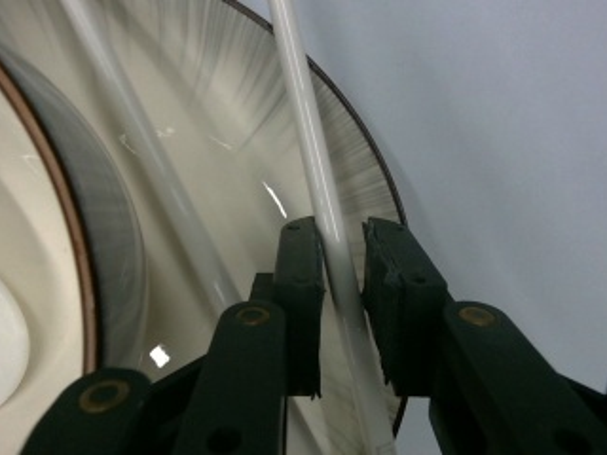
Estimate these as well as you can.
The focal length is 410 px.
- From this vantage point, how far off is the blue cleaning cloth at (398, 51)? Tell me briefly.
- There isn't a blue cleaning cloth in this view.
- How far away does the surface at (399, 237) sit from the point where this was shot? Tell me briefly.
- In this image, the depth of the surface at (399, 237) is roughly 8.8 centimeters.
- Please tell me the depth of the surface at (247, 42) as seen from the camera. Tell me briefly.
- The surface at (247, 42) has a depth from the camera of 10.2 centimeters.
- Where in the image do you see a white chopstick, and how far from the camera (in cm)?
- (313, 162), 9.2 centimeters
